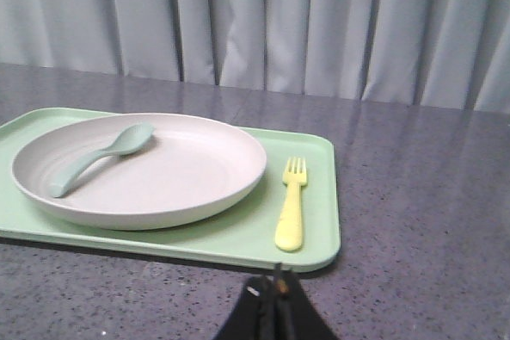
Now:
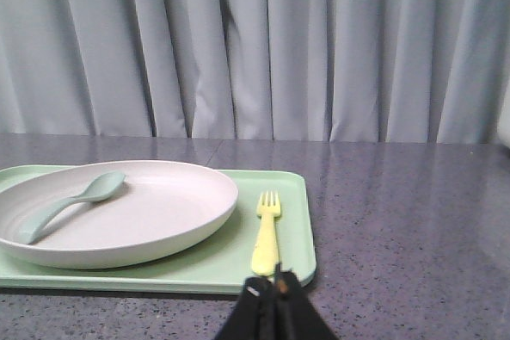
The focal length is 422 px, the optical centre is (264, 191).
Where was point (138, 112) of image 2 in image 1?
[166, 54]
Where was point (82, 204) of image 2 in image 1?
[111, 157]
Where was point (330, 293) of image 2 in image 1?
[351, 274]
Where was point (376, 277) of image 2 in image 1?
[398, 260]
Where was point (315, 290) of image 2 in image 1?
[336, 269]
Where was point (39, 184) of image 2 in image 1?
[69, 133]
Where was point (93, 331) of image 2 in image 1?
[120, 294]
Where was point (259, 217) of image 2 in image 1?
[285, 185]
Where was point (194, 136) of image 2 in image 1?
[222, 84]
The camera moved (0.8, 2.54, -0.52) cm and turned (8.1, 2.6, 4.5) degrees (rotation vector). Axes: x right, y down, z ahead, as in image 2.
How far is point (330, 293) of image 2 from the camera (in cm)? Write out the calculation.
Match in image 1: (351, 274)
Lens distortion: small
Corrected for the turn = (351, 274) rotated by (-8.1, -2.6, -4.5) degrees = (343, 330)
Parallax in y = 330 - 293 = 37 px
Pixels from centre = 330 - 191 = 139 px
Depth = (focal length · move down - pixels from centre · move ahead) / parallax = (422 · 2.54 - 139 · (-0.52)) / 37 = (1071.88 - (-72.28)) / 37 = 1144.16 / 37 = 30.9 cm
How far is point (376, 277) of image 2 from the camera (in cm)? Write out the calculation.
Match in image 1: (398, 260)
Lens distortion: small
Corrected for the turn = (398, 260) rotated by (-8.1, -2.6, -4.5) degrees = (389, 311)
Parallax in y = 311 - 277 = 34 px
Pixels from centre = 311 - 191 = 120 px
Depth = (focal length · move down - pixels from centre · move ahead) / parallax = (422 · 2.54 - 120 · (-0.52)) / 34 = (1071.88 - (-62.4)) / 34 = 1134.28 / 34 = 33.4 cm
